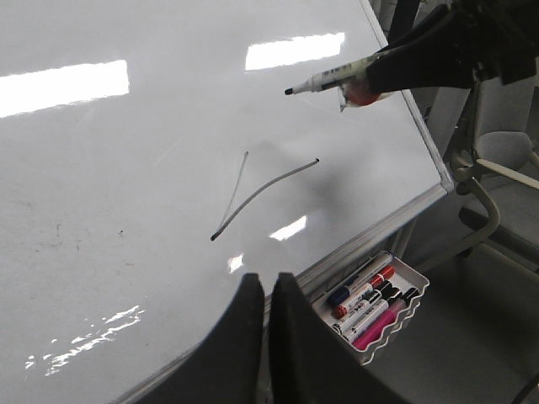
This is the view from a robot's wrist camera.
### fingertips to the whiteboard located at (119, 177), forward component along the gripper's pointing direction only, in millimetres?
173 millimetres

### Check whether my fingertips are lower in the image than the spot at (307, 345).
no

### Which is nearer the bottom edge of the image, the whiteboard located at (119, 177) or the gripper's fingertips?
the gripper's fingertips

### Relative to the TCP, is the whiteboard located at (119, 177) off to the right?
no

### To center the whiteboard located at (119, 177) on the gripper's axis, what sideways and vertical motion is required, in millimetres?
100 millimetres left / 23 millimetres down

